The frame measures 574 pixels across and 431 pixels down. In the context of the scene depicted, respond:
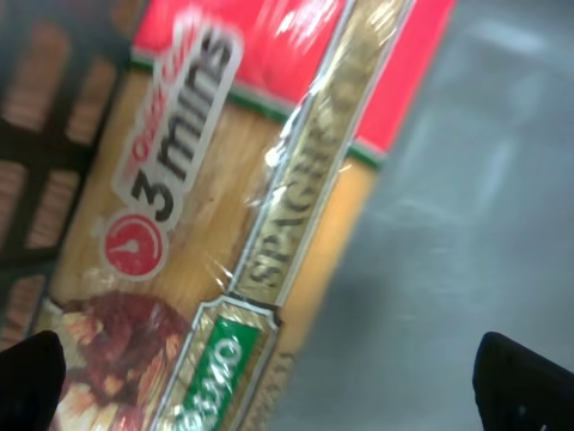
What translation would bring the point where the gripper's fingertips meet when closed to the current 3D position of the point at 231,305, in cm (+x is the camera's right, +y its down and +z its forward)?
(-0.9, -0.9, 1.3)

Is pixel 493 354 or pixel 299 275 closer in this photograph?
pixel 493 354

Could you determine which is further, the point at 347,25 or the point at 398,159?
the point at 398,159

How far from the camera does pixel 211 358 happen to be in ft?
0.359

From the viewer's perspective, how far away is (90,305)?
110 mm

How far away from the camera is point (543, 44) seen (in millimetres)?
140

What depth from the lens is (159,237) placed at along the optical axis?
0.349 feet

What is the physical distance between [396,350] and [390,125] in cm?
8.8

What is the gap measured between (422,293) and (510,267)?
0.033 meters

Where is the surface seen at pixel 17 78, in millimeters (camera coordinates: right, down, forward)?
(-60, -31, 82)

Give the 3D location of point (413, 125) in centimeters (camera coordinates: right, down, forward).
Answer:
(4.6, -3.3, 14.6)

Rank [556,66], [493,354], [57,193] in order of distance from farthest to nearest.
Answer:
1. [556,66]
2. [57,193]
3. [493,354]

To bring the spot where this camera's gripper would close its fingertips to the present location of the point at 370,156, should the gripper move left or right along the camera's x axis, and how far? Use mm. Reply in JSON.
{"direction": "right", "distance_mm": 30}

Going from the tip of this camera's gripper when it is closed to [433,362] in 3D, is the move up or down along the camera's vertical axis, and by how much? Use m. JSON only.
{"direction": "down", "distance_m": 0.023}

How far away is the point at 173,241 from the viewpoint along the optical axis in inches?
4.18

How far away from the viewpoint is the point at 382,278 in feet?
0.488

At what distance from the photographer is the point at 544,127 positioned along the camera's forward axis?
0.474ft

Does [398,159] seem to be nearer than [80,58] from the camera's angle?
No

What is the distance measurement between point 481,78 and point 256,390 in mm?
132

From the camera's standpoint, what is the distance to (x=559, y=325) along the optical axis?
149 millimetres

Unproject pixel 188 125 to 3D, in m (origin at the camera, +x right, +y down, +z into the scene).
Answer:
(-0.027, -0.024, 0.103)

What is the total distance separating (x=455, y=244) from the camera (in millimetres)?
148

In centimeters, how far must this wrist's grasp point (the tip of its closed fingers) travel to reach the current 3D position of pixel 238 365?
1.9

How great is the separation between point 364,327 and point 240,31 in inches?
4.38

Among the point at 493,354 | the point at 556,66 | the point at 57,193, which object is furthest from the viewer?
the point at 556,66

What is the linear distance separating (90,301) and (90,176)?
1.43 inches

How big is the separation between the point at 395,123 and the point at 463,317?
0.083 meters
